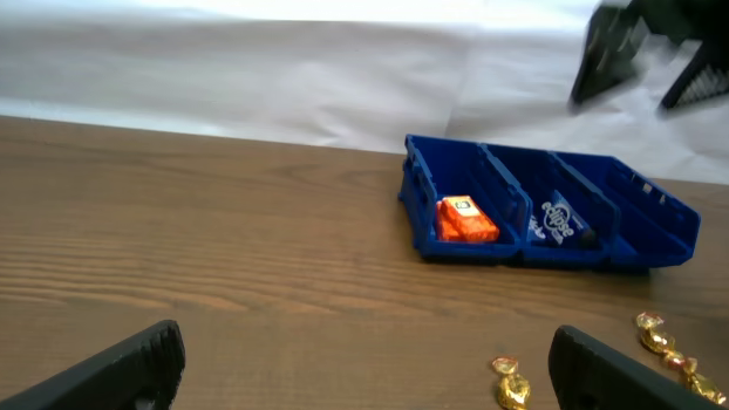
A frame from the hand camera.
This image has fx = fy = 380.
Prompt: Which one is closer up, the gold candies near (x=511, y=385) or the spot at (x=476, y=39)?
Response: the gold candies near (x=511, y=385)

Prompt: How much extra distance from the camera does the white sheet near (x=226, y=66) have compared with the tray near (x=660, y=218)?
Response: 11.5 cm

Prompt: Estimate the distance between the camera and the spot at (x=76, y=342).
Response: 26.7 cm

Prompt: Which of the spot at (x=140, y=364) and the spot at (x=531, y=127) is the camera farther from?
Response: the spot at (x=531, y=127)

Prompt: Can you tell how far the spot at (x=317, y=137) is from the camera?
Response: 61.1 cm

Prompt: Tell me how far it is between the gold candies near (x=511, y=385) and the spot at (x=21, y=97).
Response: 73.1 cm

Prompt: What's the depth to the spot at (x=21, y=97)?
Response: 54.8 cm

